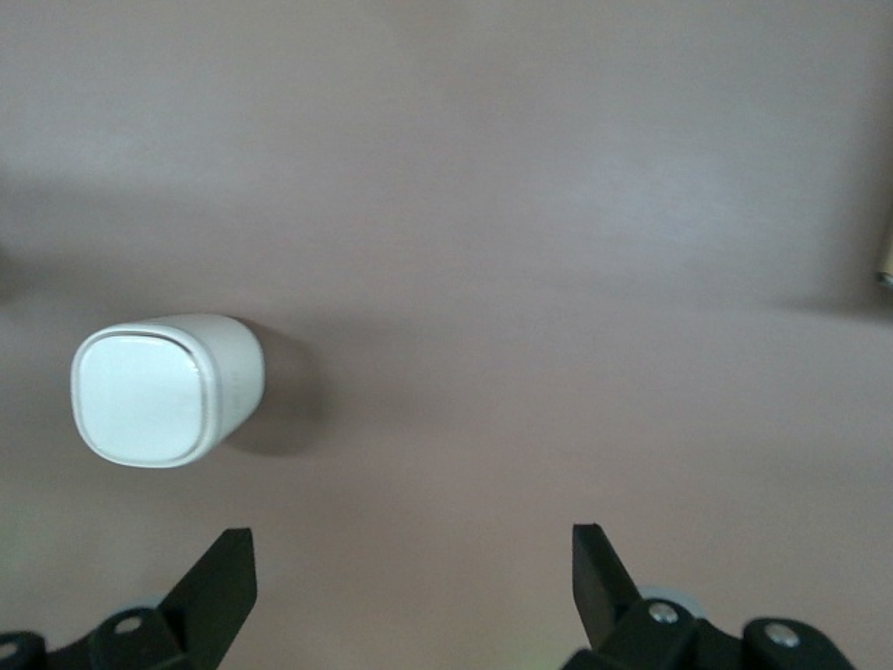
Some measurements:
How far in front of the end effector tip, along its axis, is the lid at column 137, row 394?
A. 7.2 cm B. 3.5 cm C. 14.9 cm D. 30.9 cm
D
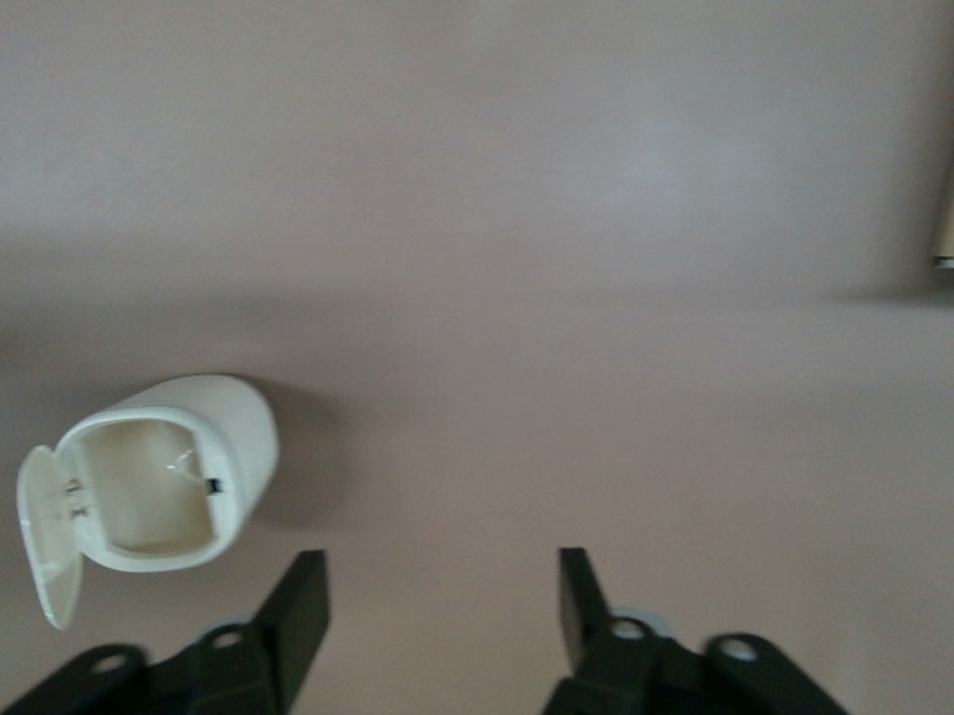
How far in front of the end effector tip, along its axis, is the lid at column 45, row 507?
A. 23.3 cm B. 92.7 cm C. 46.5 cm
A
